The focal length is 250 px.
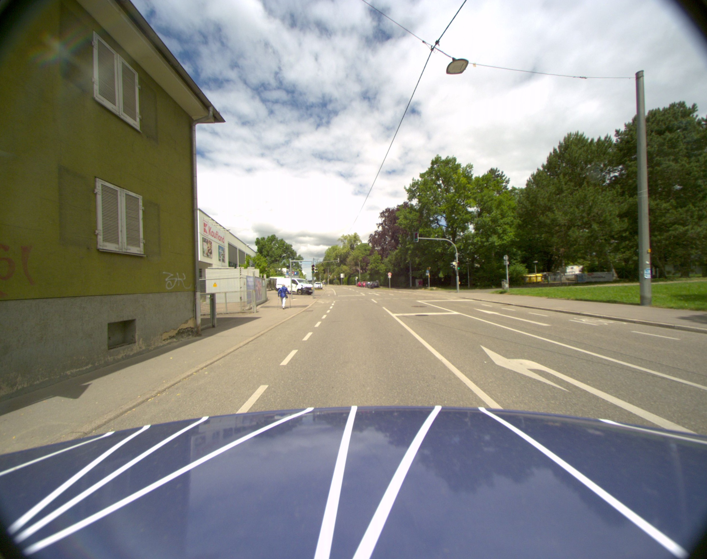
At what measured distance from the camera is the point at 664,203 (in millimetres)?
21119

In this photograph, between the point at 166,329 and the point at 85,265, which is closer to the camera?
the point at 85,265

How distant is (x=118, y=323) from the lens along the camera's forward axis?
4.95 meters

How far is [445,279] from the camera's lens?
4397cm

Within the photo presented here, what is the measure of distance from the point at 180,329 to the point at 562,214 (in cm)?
3418

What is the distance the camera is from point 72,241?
4.17m

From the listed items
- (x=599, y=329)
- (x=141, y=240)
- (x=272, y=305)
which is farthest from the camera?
(x=272, y=305)

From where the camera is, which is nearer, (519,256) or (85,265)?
(85,265)

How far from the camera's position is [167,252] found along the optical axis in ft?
20.6

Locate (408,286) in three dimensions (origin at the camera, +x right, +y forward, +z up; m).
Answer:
(9.42, 43.54, -0.66)

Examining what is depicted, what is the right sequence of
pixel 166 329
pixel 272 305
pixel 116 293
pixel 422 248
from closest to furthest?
pixel 116 293, pixel 166 329, pixel 272 305, pixel 422 248

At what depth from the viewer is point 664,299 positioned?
462 inches

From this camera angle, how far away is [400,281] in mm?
47159

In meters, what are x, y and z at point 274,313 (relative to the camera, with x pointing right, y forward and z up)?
(-4.41, 13.60, -1.70)

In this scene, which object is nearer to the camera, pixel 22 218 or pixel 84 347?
pixel 22 218

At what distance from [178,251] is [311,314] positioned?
7.31m

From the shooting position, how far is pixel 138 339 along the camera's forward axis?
540 centimetres

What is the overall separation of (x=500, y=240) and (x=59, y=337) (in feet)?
107

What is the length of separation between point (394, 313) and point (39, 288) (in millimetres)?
10801

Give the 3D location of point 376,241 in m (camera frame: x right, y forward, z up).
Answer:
(5.09, 58.57, 9.64)

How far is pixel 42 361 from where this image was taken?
374 centimetres

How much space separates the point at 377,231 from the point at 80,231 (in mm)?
60371

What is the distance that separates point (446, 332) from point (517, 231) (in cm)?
2632
